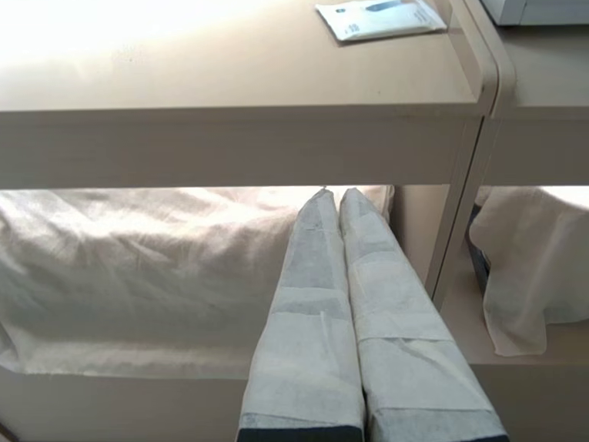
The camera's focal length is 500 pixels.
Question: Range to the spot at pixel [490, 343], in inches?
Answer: 32.5

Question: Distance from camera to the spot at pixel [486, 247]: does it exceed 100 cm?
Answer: No

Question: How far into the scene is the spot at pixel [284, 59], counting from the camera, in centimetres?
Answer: 50.8

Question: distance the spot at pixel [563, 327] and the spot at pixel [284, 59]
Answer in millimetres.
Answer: 666

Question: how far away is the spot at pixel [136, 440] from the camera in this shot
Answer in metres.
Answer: 1.078

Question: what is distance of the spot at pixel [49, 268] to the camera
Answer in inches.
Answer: 31.7

